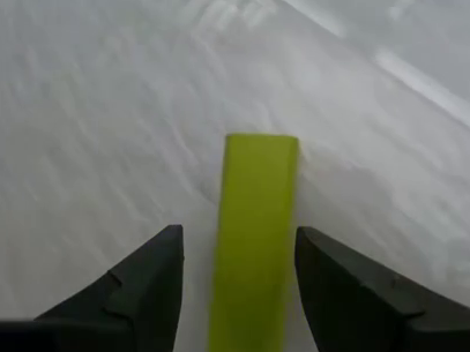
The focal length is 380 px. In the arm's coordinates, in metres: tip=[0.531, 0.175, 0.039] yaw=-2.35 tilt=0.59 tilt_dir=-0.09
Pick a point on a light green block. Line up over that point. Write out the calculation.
Light green block: at (252, 247)
Going straight down, the gripper lands at: (260, 238)
Gap right in the picture ≈ -0.003 m
Gap up in the picture ≈ -0.003 m
Picture right, in the arm's axes = (cos(yaw), sin(yaw)) = (cos(-2.35), sin(-2.35)) = (-0.703, -0.711)
Picture up, in the arm's axes = (-sin(yaw), cos(yaw)) = (0.711, -0.703)
Move = gap right * picture right + gap up * picture up = -0.003 * (-0.703, -0.711) + (-0.003) * (0.711, -0.703) = (0.000, 0.004) m
Target = tip + move = (0.531, 0.175) + (0.000, 0.004) = (0.531, 0.179) m
Length of the move = sqrt(0.000^2 + 0.004^2) = 0.004 m
Lined up to begin with (within 0.02 m)? 0.004 < 0.02, so yes
